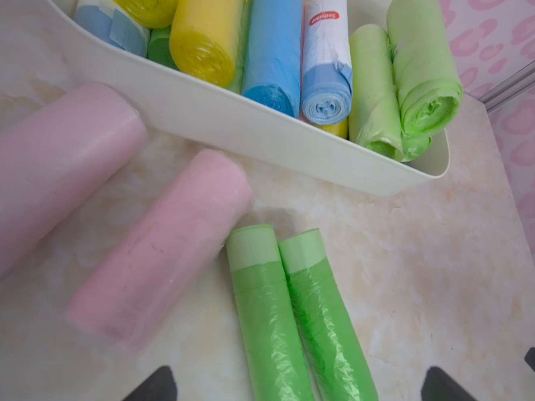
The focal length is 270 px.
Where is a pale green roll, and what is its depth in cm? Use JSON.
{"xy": [374, 117], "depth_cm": 23.3}
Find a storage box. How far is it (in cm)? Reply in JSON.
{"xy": [186, 107], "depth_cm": 18.3}
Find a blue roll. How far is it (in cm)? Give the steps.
Position in the image: (273, 54)
Edge pixels: (247, 53), (300, 54)
Span in pixels = √((300 - 247)² + (54 - 53)²) = 53 px
Real span ≈ 4.2 cm
Distance = focal length × real span / span in pixels = 270 × 4.2 / 53 = 21.4 cm
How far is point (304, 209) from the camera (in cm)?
27.6
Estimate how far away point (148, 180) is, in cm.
20.9
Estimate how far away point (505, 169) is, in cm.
61.7
